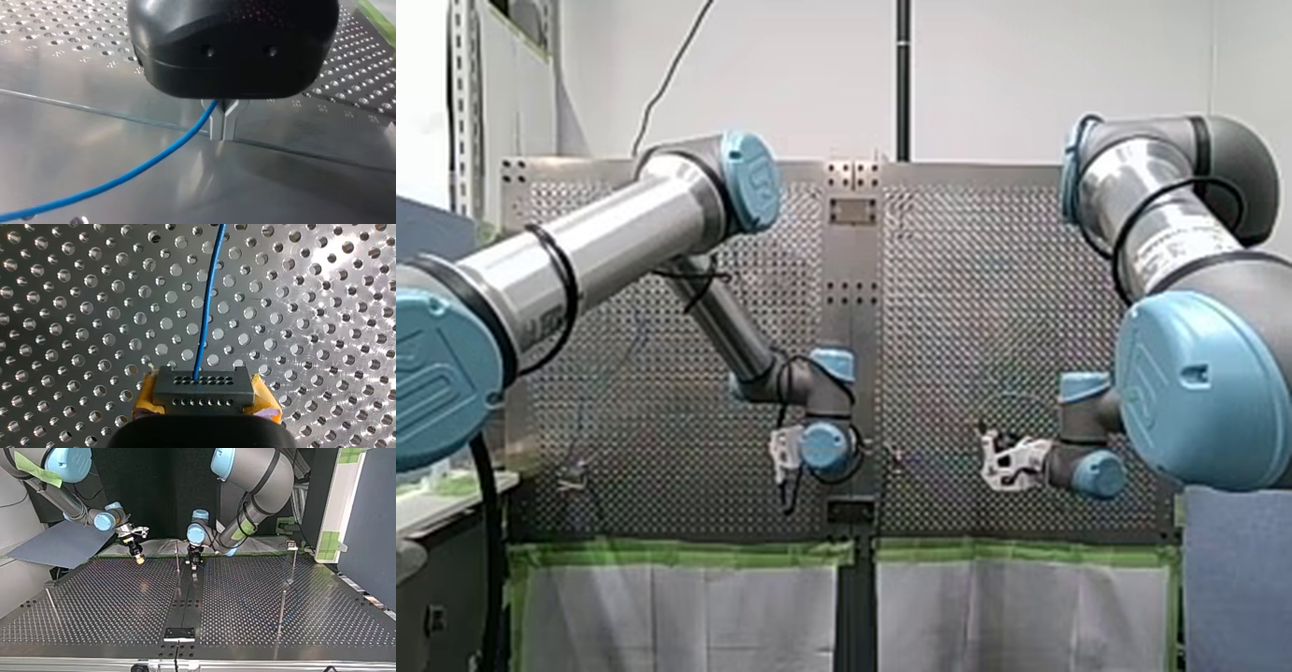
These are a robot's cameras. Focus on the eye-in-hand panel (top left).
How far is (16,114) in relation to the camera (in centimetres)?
15.4

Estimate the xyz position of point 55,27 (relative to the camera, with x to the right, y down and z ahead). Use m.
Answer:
(-0.123, -0.079, 0.240)

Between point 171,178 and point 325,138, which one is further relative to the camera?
point 325,138

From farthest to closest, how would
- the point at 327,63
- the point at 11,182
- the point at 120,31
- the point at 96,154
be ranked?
1. the point at 327,63
2. the point at 120,31
3. the point at 96,154
4. the point at 11,182

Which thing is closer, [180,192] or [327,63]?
[180,192]

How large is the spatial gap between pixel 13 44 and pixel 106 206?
6.27 inches

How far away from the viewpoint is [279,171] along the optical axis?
15.5 cm

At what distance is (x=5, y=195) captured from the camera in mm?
117

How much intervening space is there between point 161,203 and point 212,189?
2.6 cm

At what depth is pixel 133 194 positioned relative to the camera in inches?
5.04

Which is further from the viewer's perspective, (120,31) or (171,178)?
(120,31)

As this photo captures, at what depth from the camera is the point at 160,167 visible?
14.3cm

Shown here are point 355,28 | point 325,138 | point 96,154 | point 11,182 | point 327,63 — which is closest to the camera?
point 11,182

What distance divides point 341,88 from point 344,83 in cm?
1.3

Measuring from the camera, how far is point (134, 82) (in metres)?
0.197

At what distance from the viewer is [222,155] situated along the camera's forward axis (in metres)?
0.157

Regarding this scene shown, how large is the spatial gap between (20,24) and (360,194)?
0.273 meters

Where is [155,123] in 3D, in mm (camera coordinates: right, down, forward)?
(-27, 2, 169)

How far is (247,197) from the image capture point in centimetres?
13.8

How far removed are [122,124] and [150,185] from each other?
4.5cm

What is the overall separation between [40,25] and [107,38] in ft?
0.184

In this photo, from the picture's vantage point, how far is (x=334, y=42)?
33.2 centimetres

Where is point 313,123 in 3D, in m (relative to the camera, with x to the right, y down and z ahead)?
(0.078, 0.002, 0.197)
